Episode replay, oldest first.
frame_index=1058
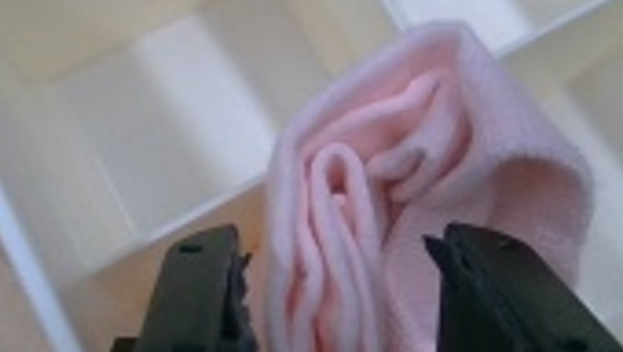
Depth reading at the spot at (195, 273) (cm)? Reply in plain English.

I'd say 8.5 cm.

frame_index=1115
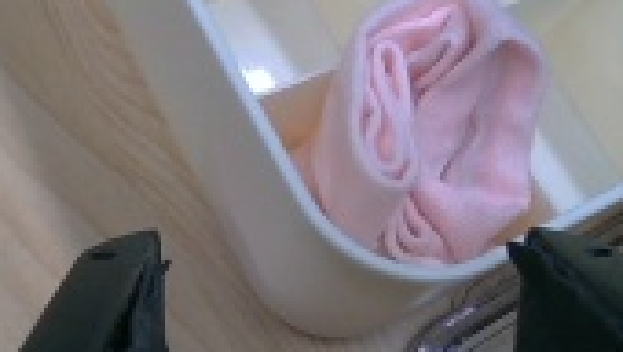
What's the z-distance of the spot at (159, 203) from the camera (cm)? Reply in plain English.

I'd say 22.0 cm.

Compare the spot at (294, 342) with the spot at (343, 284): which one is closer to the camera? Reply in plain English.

The nearer one is the spot at (343, 284).

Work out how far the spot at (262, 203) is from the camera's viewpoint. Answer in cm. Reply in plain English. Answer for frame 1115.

It's about 16.9 cm away.

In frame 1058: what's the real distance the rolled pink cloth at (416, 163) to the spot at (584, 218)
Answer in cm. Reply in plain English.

That's roughly 2.7 cm.

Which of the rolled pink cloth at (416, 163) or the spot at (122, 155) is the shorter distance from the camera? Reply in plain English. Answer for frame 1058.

The rolled pink cloth at (416, 163), it seems.

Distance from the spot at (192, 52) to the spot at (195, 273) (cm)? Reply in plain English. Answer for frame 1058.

Approximately 10.5 cm.

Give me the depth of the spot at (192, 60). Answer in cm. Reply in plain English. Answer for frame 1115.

17.2 cm from the camera.

